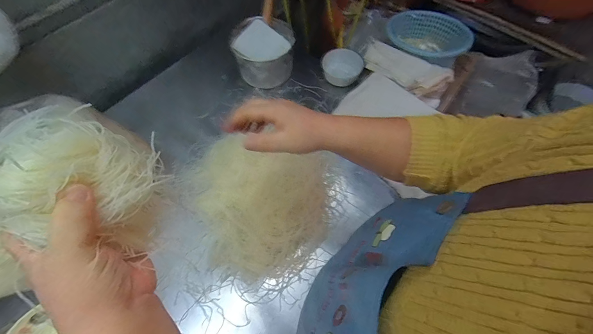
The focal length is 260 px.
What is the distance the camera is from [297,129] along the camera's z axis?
0.31m

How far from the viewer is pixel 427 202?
26.6 cm

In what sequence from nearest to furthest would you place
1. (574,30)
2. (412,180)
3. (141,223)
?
(412,180) → (141,223) → (574,30)

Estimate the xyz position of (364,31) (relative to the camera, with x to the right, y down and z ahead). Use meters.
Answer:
(0.243, -0.483, 0.917)

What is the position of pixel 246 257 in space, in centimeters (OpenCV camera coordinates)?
(-10.5, 18.9, 53.6)

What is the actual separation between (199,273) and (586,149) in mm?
601

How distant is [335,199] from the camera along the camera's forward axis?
2.022 feet

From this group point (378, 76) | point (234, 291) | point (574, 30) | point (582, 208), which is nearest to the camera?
point (582, 208)

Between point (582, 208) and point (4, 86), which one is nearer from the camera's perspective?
point (582, 208)

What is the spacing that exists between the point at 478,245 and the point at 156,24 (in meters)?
0.94

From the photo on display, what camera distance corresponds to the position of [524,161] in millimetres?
199

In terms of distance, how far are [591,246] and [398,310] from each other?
12.0 centimetres

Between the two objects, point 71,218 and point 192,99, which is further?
point 192,99

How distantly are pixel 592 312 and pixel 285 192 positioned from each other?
0.46 m

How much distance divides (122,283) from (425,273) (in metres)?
0.23

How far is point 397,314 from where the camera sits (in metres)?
0.20

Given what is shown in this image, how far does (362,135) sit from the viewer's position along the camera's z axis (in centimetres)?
32.8

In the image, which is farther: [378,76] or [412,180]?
[378,76]

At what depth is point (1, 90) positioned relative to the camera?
0.56 meters

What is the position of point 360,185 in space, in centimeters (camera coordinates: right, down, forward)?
(15.7, 4.5, 63.0)

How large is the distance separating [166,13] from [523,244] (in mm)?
947

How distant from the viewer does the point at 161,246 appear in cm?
58.4

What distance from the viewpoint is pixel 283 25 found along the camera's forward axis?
2.408 feet
